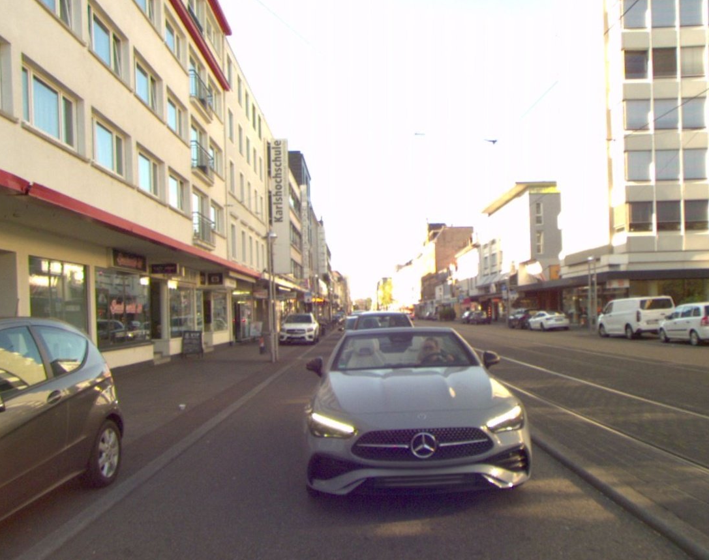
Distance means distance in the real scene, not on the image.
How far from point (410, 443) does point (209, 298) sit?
23.3 metres

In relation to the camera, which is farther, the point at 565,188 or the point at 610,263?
the point at 565,188

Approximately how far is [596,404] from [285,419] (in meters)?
5.06

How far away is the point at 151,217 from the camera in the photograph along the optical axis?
19002 millimetres

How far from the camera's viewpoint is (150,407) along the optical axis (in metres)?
11.0

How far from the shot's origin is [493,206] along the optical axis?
7585cm

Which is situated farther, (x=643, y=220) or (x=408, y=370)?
(x=643, y=220)

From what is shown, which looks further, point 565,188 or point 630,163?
point 565,188

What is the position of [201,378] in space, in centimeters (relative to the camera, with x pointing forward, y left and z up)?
(1567, 398, -262)

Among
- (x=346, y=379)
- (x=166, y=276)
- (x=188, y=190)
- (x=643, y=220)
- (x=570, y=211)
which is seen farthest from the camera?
(x=570, y=211)

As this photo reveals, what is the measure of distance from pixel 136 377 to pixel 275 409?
702cm

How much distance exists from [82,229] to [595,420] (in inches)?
386

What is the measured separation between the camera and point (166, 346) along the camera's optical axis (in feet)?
66.7

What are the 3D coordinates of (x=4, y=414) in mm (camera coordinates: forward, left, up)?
(4166, 2415, -938)

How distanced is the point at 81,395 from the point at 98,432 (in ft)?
1.19

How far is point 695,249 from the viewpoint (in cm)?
3651

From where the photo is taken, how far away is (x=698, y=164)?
3685 cm

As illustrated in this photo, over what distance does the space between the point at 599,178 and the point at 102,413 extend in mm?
40718

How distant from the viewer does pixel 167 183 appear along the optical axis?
20673 mm

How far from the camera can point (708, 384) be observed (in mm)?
11096

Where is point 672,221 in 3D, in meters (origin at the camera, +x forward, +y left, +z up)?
(36.85, -20.08, 3.62)

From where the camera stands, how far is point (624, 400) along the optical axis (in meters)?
9.63

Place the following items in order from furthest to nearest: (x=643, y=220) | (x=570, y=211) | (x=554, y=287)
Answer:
(x=554, y=287) → (x=570, y=211) → (x=643, y=220)
